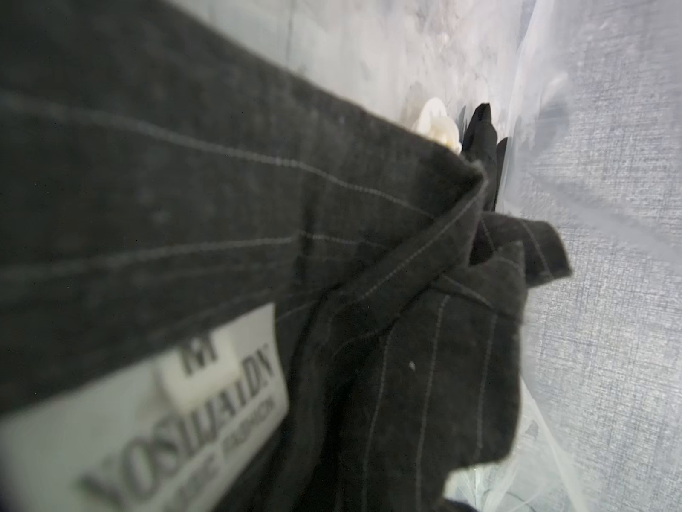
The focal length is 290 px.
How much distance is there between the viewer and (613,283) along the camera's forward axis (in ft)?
1.46

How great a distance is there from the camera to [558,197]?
1.547 feet

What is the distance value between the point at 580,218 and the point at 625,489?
1.487 ft

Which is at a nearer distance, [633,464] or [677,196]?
[677,196]

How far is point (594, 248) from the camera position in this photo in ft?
1.49

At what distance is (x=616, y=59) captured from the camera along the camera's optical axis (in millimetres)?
410

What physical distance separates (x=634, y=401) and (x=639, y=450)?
0.08 m

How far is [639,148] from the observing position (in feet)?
1.34

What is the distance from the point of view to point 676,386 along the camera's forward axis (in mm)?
412

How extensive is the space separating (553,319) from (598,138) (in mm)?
294

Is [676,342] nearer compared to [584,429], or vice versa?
[676,342]

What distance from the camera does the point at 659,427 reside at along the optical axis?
428mm

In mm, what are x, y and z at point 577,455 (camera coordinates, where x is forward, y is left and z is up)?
(496, -440, -347)

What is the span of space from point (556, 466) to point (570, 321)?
27.2 centimetres

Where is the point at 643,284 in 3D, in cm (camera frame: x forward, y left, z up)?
(42.3, -48.4, -4.2)

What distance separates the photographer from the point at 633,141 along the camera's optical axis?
1.352 ft

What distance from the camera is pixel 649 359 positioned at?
0.43m

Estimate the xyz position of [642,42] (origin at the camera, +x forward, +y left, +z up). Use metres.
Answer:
(0.393, -0.442, 0.293)

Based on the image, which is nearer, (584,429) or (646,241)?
(646,241)

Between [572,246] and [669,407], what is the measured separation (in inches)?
10.96

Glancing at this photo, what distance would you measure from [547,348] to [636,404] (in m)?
0.15
